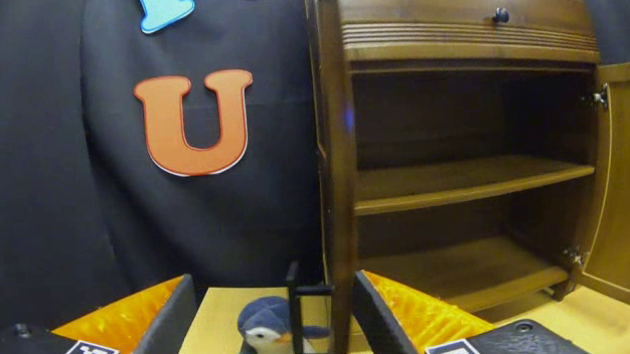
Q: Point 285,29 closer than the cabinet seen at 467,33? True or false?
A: false
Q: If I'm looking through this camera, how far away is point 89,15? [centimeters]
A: 60.3
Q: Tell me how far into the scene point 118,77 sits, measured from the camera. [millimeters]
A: 668
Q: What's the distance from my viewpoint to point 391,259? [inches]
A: 30.8
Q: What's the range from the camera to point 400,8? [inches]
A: 14.4
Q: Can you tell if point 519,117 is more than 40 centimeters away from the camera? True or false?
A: true
